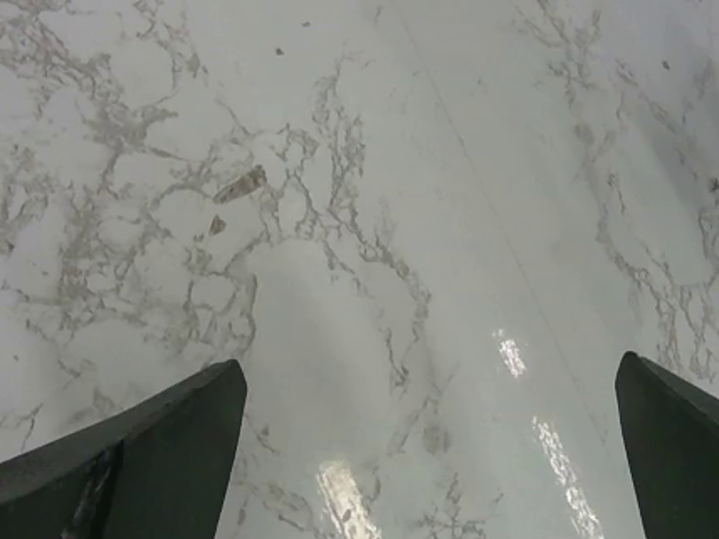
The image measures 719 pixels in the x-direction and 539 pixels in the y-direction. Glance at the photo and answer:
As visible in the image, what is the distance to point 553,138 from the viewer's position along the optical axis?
349mm

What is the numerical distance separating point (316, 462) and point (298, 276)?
0.08 meters

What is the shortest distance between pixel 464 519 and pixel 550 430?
0.06m

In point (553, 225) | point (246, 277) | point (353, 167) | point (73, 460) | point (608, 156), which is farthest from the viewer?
point (608, 156)

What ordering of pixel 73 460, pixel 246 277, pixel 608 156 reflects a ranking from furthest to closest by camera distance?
1. pixel 608 156
2. pixel 246 277
3. pixel 73 460

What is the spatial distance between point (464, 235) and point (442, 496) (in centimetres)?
11.9

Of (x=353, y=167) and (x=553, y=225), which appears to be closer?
(x=353, y=167)

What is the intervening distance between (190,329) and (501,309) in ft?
0.45

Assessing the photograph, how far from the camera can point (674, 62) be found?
0.40 metres

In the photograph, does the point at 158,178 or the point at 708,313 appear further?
the point at 708,313

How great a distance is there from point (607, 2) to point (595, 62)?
53 mm

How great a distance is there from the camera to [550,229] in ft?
1.08

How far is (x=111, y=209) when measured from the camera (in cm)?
26.4

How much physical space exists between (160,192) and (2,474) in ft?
0.64

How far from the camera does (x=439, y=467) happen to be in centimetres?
27.0

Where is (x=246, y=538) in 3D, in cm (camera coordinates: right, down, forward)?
(-4.1, 9.7, 24.0)

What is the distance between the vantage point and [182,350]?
10.03 inches

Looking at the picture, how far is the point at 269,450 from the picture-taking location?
0.25m

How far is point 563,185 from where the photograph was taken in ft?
1.12

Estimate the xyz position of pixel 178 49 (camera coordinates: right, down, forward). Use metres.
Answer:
(-0.077, -0.094, 0.295)

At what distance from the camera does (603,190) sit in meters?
0.35

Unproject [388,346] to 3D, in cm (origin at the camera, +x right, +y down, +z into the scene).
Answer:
(1.3, 3.3, 28.1)
